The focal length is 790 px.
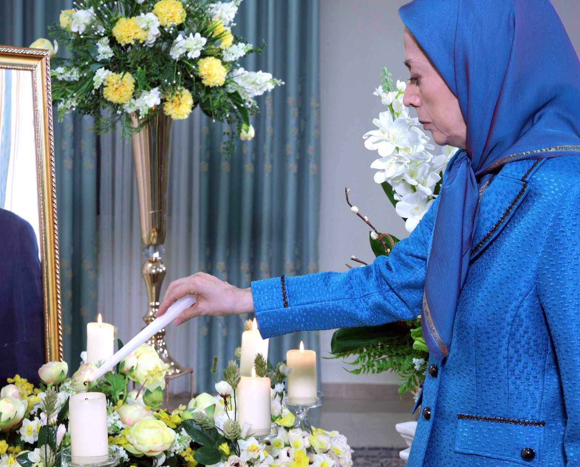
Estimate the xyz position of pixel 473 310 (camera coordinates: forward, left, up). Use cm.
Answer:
(114, -26, -11)

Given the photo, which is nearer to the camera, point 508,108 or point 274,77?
point 508,108

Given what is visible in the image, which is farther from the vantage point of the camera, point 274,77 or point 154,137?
point 274,77

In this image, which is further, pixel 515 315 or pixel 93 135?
pixel 93 135

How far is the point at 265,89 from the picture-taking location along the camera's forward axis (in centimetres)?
304

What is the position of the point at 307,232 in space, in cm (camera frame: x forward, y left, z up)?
(470, -10, 1)

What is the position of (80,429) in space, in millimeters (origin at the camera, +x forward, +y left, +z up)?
(1290, 344, -322)

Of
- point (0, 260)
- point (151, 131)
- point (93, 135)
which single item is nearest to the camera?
point (0, 260)

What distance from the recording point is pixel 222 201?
15.0ft

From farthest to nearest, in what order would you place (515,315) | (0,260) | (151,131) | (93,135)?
1. (93,135)
2. (151,131)
3. (0,260)
4. (515,315)

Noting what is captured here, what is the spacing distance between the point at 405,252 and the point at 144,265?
6.40 feet

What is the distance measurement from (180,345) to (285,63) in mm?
1784

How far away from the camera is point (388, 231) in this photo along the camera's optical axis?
16.1 feet

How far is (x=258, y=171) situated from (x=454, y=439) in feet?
11.7

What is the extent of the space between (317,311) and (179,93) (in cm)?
176

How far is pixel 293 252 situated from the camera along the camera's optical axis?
464 cm

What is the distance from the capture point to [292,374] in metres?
1.66

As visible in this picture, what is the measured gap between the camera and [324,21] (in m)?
4.71

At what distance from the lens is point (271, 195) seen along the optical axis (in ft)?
15.3

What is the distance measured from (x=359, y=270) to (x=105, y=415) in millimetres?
496

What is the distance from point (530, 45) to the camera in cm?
111

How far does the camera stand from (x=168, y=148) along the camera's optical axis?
3.07 metres

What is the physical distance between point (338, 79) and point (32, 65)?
2.97 meters
